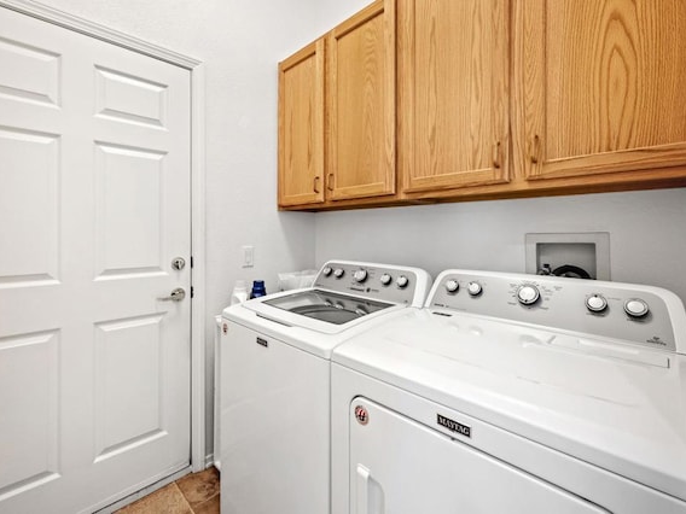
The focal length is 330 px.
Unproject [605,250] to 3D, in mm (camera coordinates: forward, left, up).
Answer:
(1202, -944, 24)

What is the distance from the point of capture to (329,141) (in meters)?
1.74

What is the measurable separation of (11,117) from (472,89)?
173 cm

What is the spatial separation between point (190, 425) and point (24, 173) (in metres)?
1.38

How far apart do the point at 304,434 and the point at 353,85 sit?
4.91 ft

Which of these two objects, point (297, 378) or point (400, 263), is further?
point (400, 263)

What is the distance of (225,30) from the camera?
1839 millimetres

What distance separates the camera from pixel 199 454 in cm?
177

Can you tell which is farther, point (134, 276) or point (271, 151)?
point (271, 151)

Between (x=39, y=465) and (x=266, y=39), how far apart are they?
7.79ft

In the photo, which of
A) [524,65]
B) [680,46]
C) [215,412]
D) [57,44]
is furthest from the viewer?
[215,412]

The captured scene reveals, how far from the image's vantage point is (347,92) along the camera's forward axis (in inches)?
64.5

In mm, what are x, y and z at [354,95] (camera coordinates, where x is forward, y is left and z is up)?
(1605, -55, 774)

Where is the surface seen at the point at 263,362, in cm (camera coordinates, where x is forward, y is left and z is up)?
(117, 28, -37)

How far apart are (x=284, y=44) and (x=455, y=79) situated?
4.38 ft

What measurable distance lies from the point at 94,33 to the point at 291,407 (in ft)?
5.69

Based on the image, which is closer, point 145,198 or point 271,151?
point 145,198

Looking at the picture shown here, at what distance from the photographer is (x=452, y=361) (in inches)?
32.6

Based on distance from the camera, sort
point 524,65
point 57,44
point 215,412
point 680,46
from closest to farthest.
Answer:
point 680,46
point 524,65
point 57,44
point 215,412

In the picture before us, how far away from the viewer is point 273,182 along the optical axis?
2.06 m

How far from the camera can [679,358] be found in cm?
82

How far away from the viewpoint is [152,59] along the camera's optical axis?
5.26 ft

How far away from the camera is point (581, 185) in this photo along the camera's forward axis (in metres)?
1.01
